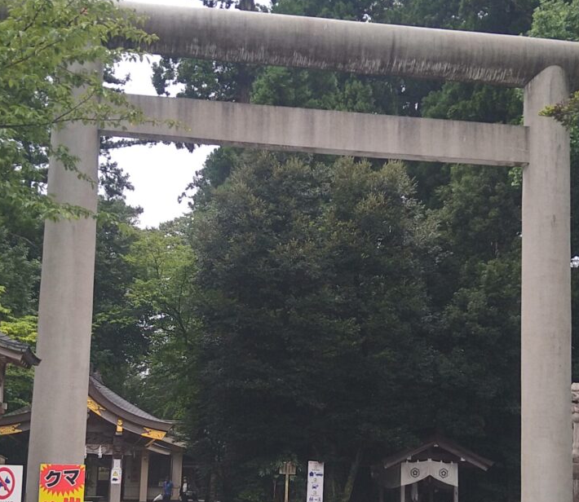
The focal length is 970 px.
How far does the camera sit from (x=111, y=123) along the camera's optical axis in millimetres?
12331

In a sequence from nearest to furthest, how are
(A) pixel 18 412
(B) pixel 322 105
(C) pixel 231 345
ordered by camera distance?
1. (A) pixel 18 412
2. (C) pixel 231 345
3. (B) pixel 322 105

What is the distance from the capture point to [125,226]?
42.8 feet

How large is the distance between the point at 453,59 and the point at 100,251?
29735mm

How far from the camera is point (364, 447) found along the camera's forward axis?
3465cm

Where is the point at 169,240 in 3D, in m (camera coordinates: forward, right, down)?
(49.71, -6.13, -0.51)

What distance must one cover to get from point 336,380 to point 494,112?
40.0 feet

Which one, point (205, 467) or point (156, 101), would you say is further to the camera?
point (205, 467)

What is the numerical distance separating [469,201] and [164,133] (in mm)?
23169

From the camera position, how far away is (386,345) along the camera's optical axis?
3401 cm

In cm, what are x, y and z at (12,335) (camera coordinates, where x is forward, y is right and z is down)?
(2723, -773, 236)

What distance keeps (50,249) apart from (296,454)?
21.9 metres

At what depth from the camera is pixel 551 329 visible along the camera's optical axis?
14425 mm

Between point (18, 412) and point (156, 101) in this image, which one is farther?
point (18, 412)

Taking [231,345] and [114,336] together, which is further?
[114,336]

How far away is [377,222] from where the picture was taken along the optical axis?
35275mm

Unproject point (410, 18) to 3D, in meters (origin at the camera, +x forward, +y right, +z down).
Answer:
(44.19, 5.48, -10.52)

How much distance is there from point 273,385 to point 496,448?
864cm

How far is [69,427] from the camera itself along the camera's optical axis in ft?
44.1

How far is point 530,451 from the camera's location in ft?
46.8

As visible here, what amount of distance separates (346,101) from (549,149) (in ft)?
88.2

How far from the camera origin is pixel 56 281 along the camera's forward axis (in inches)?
540

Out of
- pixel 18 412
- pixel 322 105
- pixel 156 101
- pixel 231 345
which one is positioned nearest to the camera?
pixel 156 101
